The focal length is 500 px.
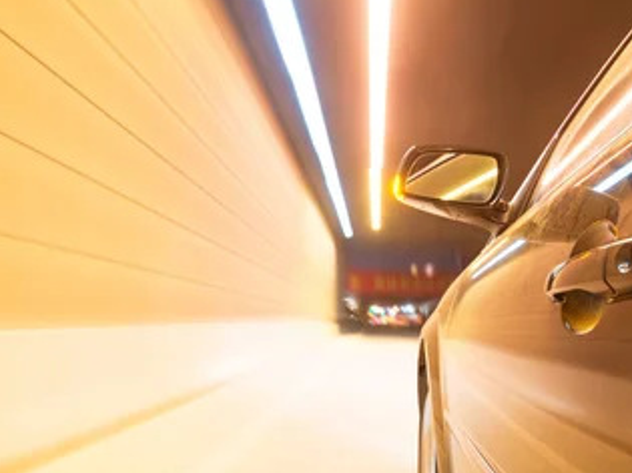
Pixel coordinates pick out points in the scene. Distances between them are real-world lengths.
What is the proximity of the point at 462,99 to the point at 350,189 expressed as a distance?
4743 millimetres

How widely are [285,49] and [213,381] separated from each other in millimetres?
3502

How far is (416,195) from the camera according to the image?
1.69m

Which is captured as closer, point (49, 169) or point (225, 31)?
point (49, 169)

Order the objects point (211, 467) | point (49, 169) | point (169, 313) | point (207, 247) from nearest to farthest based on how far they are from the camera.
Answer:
point (49, 169) → point (211, 467) → point (169, 313) → point (207, 247)

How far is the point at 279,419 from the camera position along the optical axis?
3789 millimetres

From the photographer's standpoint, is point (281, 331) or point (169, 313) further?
point (281, 331)

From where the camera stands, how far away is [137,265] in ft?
9.63

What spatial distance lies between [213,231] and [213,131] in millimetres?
843

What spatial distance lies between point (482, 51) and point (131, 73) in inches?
155

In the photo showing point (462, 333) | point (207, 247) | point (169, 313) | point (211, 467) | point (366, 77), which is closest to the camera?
point (462, 333)

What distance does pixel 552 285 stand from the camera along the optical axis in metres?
0.72

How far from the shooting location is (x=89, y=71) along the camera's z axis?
8.09ft

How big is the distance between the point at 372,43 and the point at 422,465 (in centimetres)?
441

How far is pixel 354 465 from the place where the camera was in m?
2.70

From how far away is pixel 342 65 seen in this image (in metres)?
5.70

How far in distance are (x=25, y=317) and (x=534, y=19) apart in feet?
15.9

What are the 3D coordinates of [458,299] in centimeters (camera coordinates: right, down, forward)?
(45, 20, 156)

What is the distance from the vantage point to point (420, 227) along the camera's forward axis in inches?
585

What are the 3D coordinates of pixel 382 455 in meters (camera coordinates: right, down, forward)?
(0.40, 1.32, 2.91)

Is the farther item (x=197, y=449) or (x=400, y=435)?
(x=400, y=435)

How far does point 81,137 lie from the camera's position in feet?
7.86

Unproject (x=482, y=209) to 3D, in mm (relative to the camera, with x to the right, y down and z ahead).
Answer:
(536, -83, 1599)
